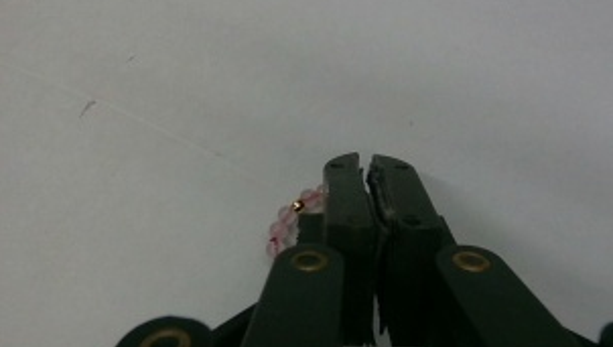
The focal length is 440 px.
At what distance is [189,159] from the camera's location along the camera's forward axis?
128 millimetres

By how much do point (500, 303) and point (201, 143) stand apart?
94 millimetres

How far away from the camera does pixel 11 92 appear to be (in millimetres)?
140

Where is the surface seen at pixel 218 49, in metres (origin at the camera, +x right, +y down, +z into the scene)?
(-0.028, -0.039, 0.139)

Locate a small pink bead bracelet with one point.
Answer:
[291, 220]

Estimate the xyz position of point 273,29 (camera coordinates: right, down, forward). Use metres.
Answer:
(-0.011, -0.046, 0.140)

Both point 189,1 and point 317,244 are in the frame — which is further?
point 189,1

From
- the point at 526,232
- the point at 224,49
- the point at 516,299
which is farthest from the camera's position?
the point at 224,49

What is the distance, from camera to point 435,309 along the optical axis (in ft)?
0.238

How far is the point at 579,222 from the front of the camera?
114 millimetres

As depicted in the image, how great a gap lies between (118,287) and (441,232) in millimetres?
87

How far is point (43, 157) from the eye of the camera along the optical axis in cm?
13.2

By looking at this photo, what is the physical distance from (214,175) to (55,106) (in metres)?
0.056

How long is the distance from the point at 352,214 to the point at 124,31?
10.7cm

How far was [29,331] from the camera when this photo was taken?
0.117 metres

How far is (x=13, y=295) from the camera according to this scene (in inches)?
4.73

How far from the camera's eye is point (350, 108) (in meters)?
0.130

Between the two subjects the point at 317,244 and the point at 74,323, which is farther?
the point at 74,323
